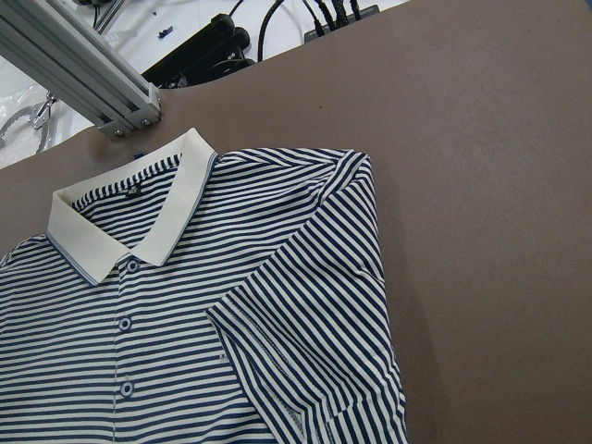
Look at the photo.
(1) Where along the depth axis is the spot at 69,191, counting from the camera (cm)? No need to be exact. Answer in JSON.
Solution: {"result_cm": 42}
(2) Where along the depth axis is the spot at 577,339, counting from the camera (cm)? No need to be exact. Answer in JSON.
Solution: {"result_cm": 24}
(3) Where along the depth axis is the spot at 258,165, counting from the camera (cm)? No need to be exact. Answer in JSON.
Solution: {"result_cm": 36}
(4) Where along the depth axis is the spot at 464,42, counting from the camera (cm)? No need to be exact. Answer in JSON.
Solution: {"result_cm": 34}
